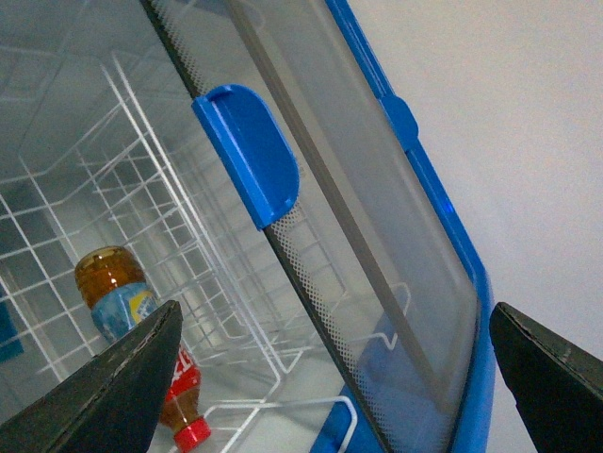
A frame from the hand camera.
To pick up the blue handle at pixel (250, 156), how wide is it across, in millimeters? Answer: 36 millimeters.
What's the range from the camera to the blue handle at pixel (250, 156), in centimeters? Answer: 20.3 centimeters.
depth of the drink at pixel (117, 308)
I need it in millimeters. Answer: 365 millimeters.
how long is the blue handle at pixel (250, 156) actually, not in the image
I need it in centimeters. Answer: 7.6 centimeters.
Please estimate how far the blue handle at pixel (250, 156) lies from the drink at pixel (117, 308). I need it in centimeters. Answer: 25.1 centimeters.
